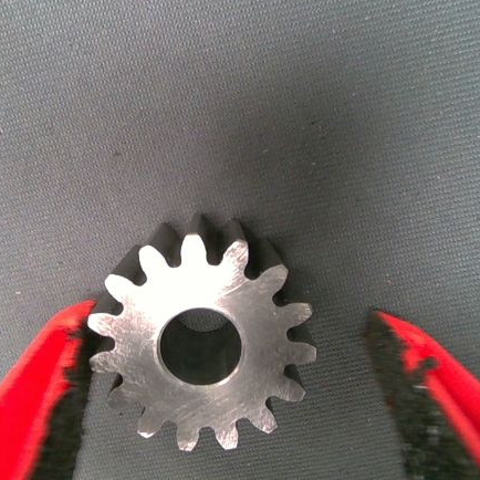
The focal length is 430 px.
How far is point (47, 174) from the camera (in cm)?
10.0
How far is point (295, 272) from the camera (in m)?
0.10
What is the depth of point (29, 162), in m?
0.10
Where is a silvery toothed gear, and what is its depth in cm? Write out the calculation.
Pixel: (194, 379)
Endpoints: (130, 402), (286, 270)
Size in the image = sqrt((286 - 130)^2 + (402 - 270)^2) = 204 px
Actual size ≈ 3.8 cm
Depth = focal length * actual size / size in the image = 430 * 3.8 / 204 = 8.0 cm
